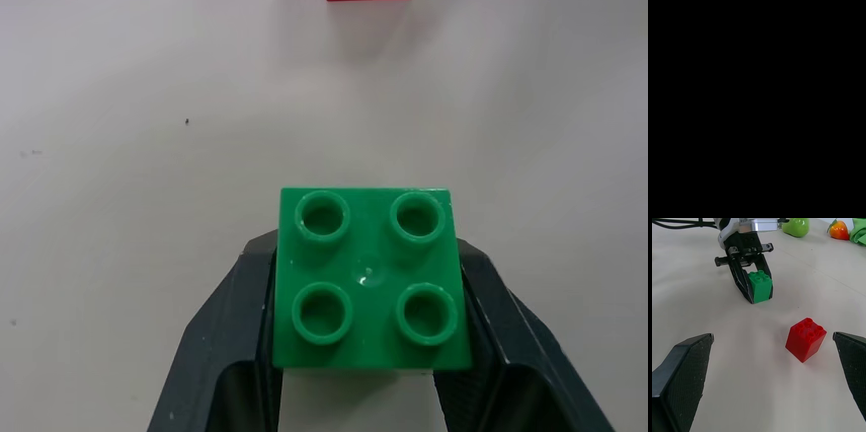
What's the spatial distance between the red cube at (805, 338) and the spot at pixel (758, 297)?
A: 0.07 m
B: 0.04 m
C: 0.12 m
C
Looking at this photo, what's the depth of the red cube at (805, 338)?
A: 0.05 m
B: 0.10 m
C: 0.02 m
D: 0.20 m
D
ok so the spot at pixel (758, 297) and the spot at pixel (817, 334), which one is further away from the camera in this shot
A: the spot at pixel (817, 334)
B: the spot at pixel (758, 297)
B
Which of the two, the spot at pixel (857, 244) or the spot at pixel (786, 349), is further from the camera?
A: the spot at pixel (857, 244)
B: the spot at pixel (786, 349)
A
Find the depth of the spot at pixel (833, 234).
A: 0.58 m
B: 0.31 m
A
